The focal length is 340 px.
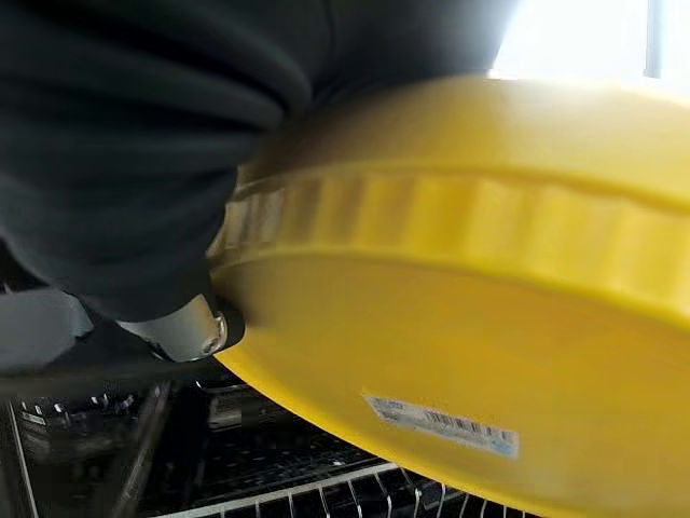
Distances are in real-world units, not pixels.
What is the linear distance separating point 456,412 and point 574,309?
0.263ft

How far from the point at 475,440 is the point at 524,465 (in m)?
0.028

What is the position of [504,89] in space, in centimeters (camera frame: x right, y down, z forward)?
(3.4, -3.6, 6.5)

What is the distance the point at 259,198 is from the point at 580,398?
0.109 meters

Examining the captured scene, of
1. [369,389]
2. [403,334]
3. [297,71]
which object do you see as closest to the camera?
[297,71]

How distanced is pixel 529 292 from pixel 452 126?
0.124 ft

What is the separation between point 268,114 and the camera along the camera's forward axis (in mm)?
61

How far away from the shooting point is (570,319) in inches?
2.96

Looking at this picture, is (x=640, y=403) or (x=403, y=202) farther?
(x=640, y=403)

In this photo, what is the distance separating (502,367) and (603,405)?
3.2 cm

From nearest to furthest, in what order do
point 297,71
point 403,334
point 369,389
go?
point 297,71 < point 403,334 < point 369,389

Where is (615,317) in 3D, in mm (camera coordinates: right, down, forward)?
(59, 8, 71)

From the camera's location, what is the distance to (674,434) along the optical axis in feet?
0.309

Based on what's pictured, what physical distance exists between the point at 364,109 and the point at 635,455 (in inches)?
5.58

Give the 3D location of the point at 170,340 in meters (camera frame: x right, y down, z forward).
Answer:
(-0.045, 0.018, 0.096)

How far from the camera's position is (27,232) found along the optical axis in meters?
0.060

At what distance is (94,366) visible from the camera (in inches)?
5.68

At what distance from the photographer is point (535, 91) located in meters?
0.064

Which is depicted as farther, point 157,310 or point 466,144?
point 157,310

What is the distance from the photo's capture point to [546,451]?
13.9cm

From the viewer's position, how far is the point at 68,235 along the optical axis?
2.35 inches

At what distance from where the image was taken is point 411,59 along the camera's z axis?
65 millimetres

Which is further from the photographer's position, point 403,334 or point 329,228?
point 403,334
